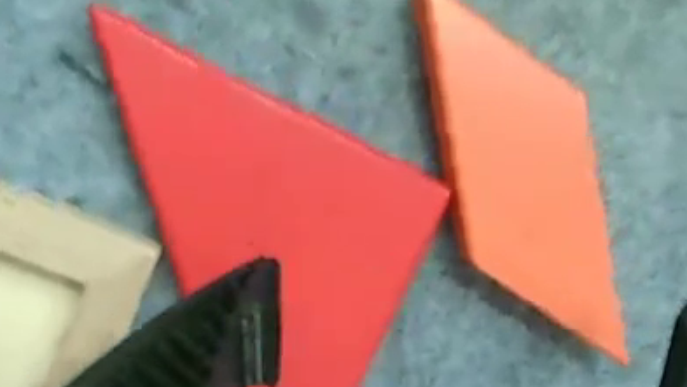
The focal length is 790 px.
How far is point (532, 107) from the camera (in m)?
0.137
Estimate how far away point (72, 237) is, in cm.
13.2
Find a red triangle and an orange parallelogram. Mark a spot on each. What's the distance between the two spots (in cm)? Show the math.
Red triangle: pixel (249, 177), depth: about 13.7 cm
Orange parallelogram: pixel (509, 116), depth: about 13.7 cm
Difference in the image plane: about 4.6 cm
Depth difference = 13.7 - 13.7 = 0.0 cm
Distance = sqrt(difference in the image plane^2 + depth difference^2) = sqrt(4.6^2 + 0.0^2) = 4.6 cm
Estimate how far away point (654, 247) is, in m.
0.149
